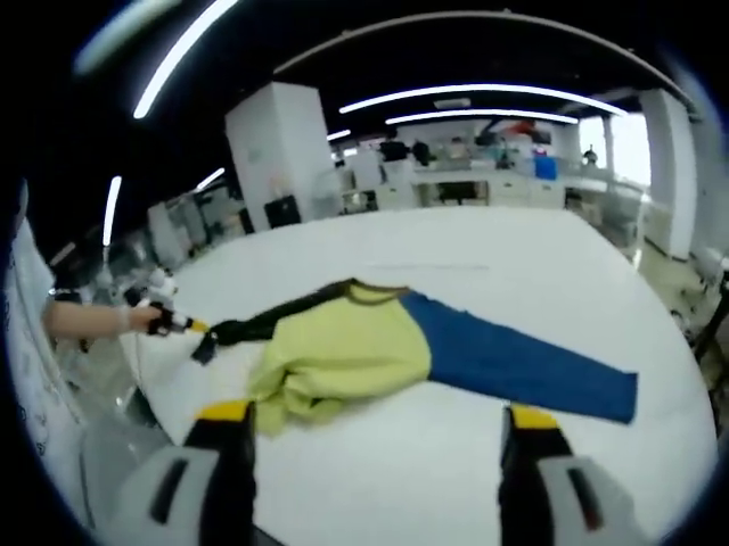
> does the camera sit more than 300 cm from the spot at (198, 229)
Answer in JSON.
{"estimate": true}
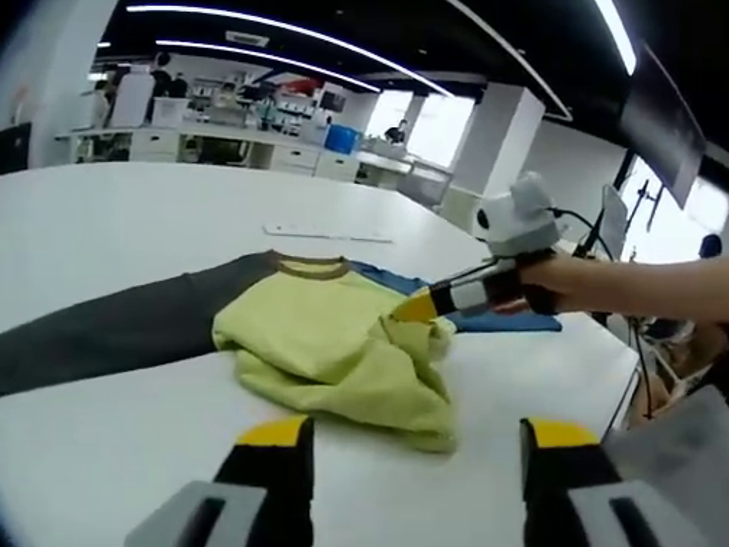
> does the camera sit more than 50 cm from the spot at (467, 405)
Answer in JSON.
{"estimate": false}
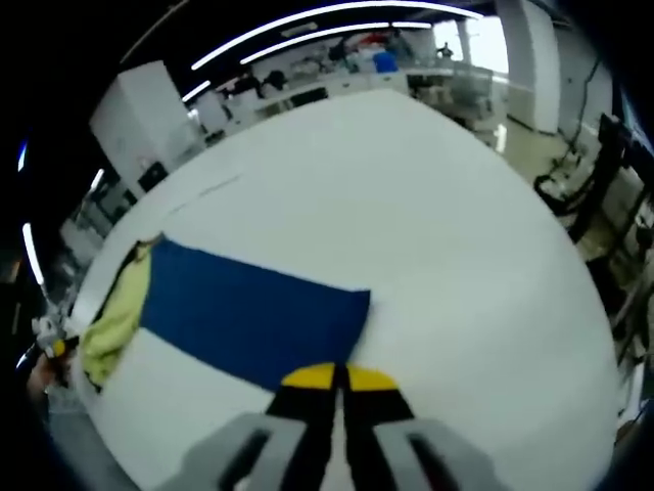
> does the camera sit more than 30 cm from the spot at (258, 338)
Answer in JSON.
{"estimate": false}
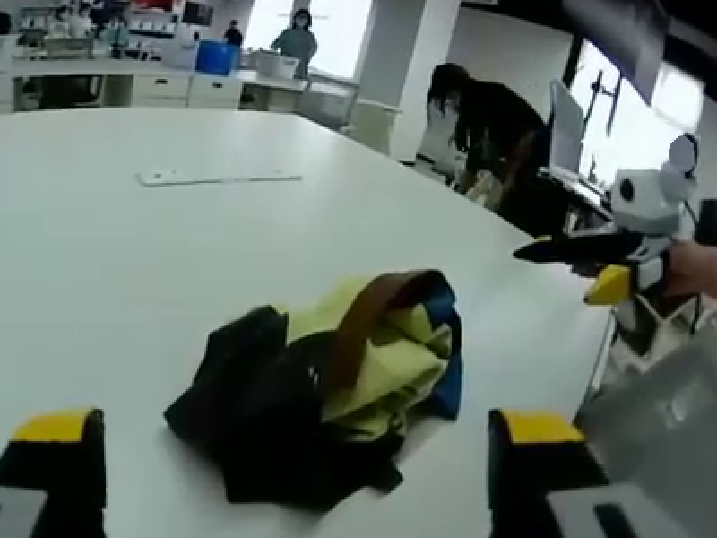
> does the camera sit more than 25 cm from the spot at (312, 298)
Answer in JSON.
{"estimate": true}
